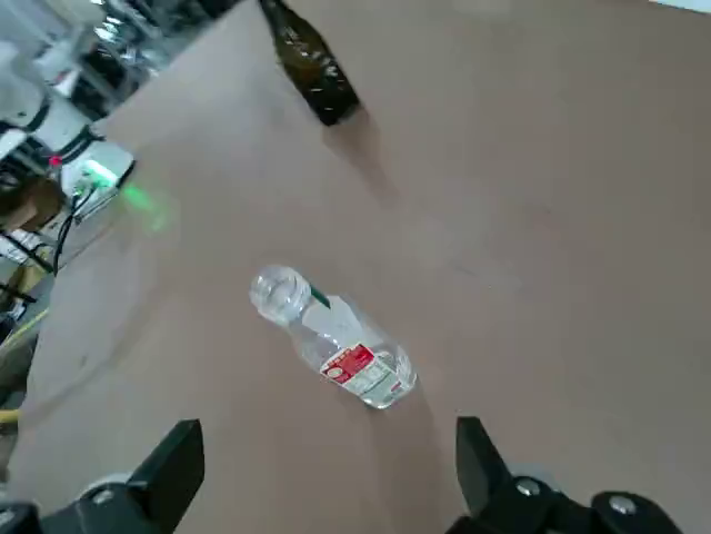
> Tell me how far it is between the surface at (398, 485) and the surface at (448, 253). Give it in centimeters. A rough figure will do.
Approximately 25cm.
> The surface at (448, 253) is how far from the camera in centimeters? A rough figure will do.
Approximately 50cm.
> Depth check: is the surface at (427, 388) in front of the surface at (183, 315) from the camera's point of view? Write 1 for yes and 0 for no.
1
> What's the camera's distance to the surface at (550, 230) in centimeters? A rough figure will do.
Approximately 45cm.
> depth of the surface at (398, 485)
Give it in centimeters. A rough figure will do.
Approximately 39cm.
> In this picture, how far from the camera is the surface at (368, 487) in centimeters? A rough figure will do.
Approximately 40cm.
